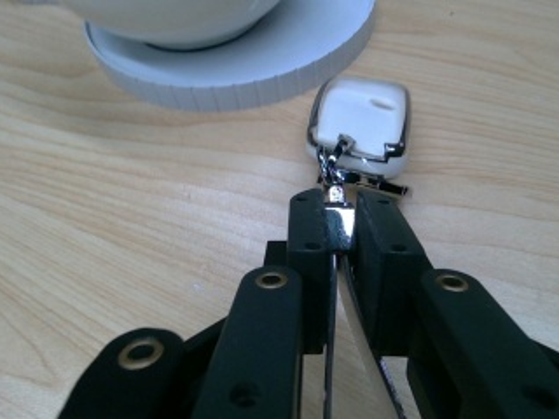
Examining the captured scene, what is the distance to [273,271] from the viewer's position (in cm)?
7.7

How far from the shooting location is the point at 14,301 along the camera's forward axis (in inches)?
5.82

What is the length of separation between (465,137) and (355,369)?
117mm

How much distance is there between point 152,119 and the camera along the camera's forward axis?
192 mm

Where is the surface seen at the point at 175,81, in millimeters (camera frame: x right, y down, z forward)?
(-49, -61, 184)

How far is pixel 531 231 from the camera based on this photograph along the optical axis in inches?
5.48

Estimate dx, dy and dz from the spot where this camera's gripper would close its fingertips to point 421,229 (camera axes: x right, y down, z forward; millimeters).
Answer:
(38, 1, 33)

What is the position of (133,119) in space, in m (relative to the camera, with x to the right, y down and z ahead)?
(-0.072, -0.045, 0.194)

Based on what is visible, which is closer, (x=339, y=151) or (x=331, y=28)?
(x=339, y=151)

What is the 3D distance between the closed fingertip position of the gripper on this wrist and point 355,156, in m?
0.043

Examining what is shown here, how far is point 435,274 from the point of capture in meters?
0.073

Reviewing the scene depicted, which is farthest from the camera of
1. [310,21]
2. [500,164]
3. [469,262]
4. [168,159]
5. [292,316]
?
[310,21]

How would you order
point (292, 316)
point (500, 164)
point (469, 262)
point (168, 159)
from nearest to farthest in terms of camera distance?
point (292, 316) < point (469, 262) < point (500, 164) < point (168, 159)

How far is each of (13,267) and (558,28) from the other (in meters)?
0.293

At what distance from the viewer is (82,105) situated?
20.3 cm

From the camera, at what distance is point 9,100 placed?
211 mm

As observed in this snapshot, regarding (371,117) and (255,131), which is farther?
(255,131)

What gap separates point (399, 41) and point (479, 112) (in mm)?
65

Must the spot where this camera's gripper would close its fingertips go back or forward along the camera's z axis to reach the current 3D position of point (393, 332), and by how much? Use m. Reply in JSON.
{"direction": "back", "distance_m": 0.031}

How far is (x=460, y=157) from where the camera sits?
0.527ft

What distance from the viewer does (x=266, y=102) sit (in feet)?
0.615

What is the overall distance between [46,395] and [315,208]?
0.354 ft

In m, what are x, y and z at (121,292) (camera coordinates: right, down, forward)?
(-0.058, 0.031, 0.145)

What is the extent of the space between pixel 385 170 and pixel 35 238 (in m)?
0.144

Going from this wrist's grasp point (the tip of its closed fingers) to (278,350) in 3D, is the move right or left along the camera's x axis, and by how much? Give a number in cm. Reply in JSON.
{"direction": "left", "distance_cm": 1.8}

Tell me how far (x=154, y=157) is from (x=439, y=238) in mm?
129
